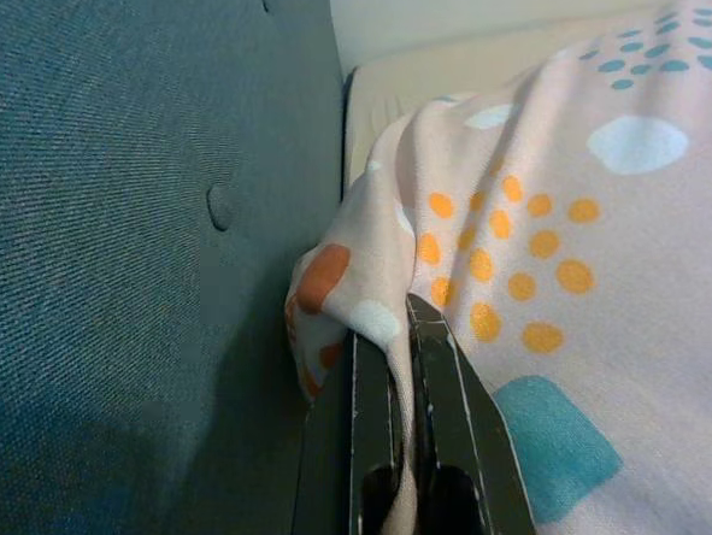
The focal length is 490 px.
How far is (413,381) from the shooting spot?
0.08 metres

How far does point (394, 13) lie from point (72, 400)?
90.0 centimetres

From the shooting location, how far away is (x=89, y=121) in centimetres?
12.8

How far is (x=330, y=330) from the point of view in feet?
0.31

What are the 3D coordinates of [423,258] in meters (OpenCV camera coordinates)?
(0.016, -0.002, 0.116)

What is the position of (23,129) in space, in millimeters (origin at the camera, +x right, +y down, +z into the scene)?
(-73, -30, 107)

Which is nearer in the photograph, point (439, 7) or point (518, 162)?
point (518, 162)

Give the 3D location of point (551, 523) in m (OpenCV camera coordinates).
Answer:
(0.033, 0.043, 0.082)

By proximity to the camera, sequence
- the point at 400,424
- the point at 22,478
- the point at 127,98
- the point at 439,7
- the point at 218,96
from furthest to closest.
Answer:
1. the point at 439,7
2. the point at 218,96
3. the point at 127,98
4. the point at 22,478
5. the point at 400,424

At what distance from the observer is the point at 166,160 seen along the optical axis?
16.6 centimetres

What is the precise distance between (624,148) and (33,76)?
0.474ft

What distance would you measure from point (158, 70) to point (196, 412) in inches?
4.65

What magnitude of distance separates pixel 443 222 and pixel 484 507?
74 millimetres

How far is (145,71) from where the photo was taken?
159 mm

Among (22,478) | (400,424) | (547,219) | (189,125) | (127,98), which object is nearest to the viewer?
(400,424)

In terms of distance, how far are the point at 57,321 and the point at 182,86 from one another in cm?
11.0

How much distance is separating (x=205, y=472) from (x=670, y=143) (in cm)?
17.0

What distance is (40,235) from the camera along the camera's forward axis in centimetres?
10.9

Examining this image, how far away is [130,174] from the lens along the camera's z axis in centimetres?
14.4

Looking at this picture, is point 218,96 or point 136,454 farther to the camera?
point 218,96

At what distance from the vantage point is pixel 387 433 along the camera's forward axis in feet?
0.23

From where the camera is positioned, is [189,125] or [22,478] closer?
[22,478]

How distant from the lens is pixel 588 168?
4.91 inches
